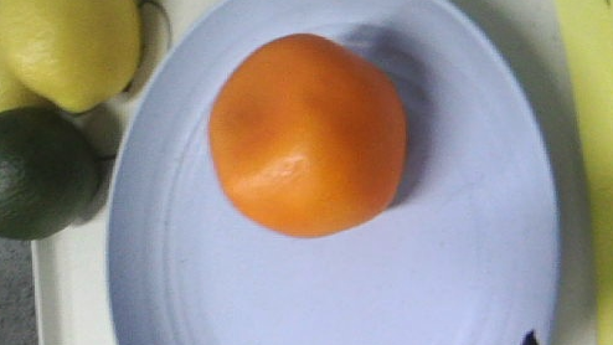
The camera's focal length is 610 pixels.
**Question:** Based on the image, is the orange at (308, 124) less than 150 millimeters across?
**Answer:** yes

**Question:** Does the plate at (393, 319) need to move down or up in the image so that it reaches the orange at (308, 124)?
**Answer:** up

